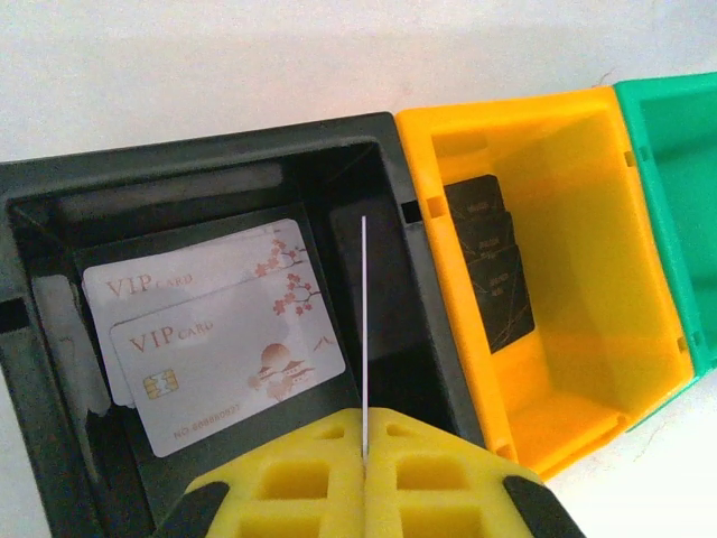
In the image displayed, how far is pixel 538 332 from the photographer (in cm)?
25.9

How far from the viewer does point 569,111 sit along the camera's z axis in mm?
183

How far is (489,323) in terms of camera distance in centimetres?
24.2

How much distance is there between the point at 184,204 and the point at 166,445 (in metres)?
0.093

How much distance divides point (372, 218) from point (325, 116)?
0.088 metres

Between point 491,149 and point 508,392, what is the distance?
5.23 inches

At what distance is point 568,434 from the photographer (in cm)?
21.6

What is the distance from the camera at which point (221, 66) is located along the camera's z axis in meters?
0.199

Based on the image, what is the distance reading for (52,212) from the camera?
0.113 m

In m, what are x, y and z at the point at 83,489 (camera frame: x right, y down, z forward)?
(-0.064, 0.051, 0.101)

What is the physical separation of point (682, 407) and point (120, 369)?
14.39 inches

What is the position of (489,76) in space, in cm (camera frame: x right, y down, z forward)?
(7.9, -11.6, 26.6)

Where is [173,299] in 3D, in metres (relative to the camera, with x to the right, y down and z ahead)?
(-0.073, 0.012, 0.173)

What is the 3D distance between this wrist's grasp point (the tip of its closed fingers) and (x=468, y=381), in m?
0.064

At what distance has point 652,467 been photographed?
29.8 centimetres

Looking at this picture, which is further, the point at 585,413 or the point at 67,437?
the point at 585,413

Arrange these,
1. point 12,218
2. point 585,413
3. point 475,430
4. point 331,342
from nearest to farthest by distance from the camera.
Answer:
point 12,218
point 475,430
point 331,342
point 585,413

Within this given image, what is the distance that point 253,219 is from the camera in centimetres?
19.3

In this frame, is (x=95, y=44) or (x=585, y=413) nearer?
(x=95, y=44)

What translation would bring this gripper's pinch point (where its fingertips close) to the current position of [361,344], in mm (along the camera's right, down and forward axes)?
(-1, -2, 99)

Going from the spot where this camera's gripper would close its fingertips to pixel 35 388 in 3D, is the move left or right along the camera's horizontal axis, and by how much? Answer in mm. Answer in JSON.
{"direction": "left", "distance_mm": 74}

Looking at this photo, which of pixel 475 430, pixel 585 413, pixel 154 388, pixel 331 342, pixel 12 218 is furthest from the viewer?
pixel 585 413

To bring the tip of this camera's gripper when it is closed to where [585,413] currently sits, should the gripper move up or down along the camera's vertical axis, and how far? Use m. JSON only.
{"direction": "down", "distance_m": 0.042}

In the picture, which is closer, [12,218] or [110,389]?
[12,218]

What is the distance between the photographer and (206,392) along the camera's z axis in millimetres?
176

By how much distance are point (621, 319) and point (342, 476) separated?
198 millimetres

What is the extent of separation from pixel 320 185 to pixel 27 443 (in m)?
0.126
